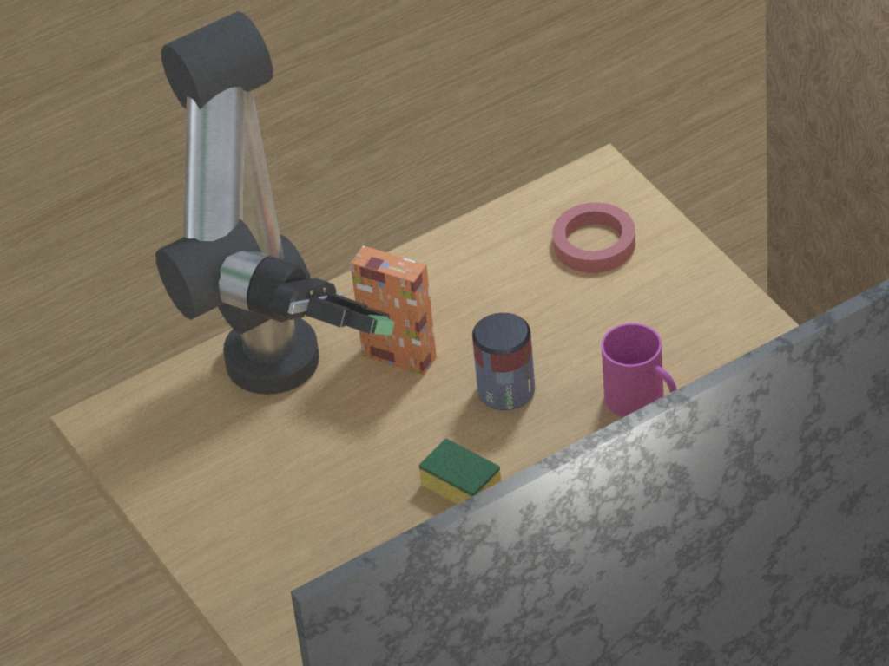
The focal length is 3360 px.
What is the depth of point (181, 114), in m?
6.133
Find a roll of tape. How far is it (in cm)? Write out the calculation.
Pixel: (594, 257)
Edge pixels: (552, 237), (635, 237)
Size in pixels = 635 - 552 = 83 px
Physical size ≈ 10.9 cm
Distance from the camera = focal length × physical size / size in pixels = 3360 × 10.9 / 83 = 441.3 cm
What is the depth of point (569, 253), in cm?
443.0
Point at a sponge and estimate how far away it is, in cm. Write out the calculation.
Pixel: (457, 472)
Edge pixels: (446, 498), (471, 451)
Size in pixels = √((471 - 446)² + (498 - 451)²) = 53 px
Physical size ≈ 6.6 cm
Distance from the camera = focal length × physical size / size in pixels = 3360 × 6.6 / 53 = 418.4 cm
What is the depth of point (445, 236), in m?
4.505
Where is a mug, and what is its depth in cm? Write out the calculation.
Pixel: (633, 368)
Edge pixels: (604, 376), (661, 358)
Size in pixels = √((661 - 604)² + (376 - 358)²) = 60 px
Physical size ≈ 7.7 cm
Distance from the camera = focal length × physical size / size in pixels = 3360 × 7.7 / 60 = 431.2 cm
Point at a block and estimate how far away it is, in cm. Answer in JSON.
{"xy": [382, 325], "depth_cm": 392.6}
